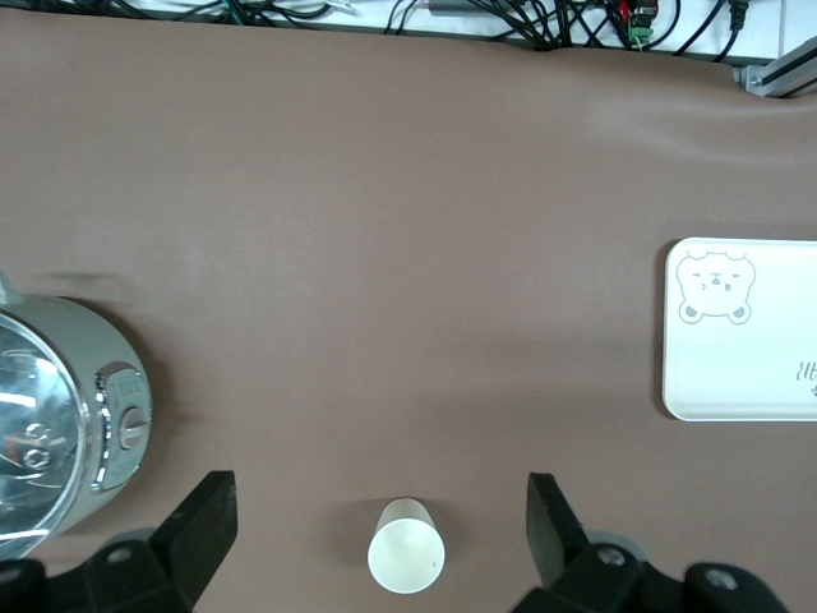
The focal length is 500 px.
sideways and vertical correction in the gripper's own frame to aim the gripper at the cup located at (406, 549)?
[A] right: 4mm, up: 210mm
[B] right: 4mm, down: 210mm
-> B
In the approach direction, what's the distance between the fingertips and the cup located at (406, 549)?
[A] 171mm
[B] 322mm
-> B
